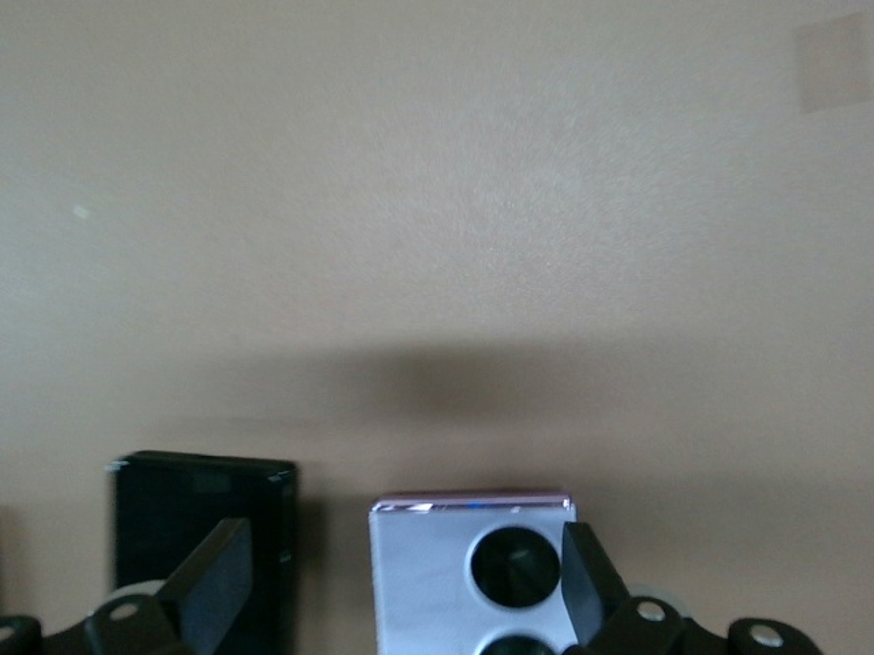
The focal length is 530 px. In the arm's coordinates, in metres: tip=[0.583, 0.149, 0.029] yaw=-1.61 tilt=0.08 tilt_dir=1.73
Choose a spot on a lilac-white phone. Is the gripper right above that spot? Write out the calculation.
Lilac-white phone: at (451, 565)
Where the gripper would land: (419, 494)
Gap right in the picture ≈ 0.012 m
Gap up in the picture ≈ -0.024 m
Picture right, in the arm's axes = (cos(yaw), sin(yaw)) = (cos(-1.61), sin(-1.61)) = (-0.039, -0.999)
Picture up, in the arm's axes = (-sin(yaw), cos(yaw)) = (0.999, -0.039)
Move = gap right × picture right + gap up × picture up = 0.012 × (-0.039, -0.999) + (-0.024) × (0.999, -0.039) = (-0.024, -0.011) m
Goal = tip + move = (0.583, 0.149) + (-0.024, -0.011) = (0.559, 0.138) m
Distance to move = √((-0.024)² + (-0.011)²) = 0.026 m
Lined up (within 0.02 m)? 0.026 ≥ 0.02, so no
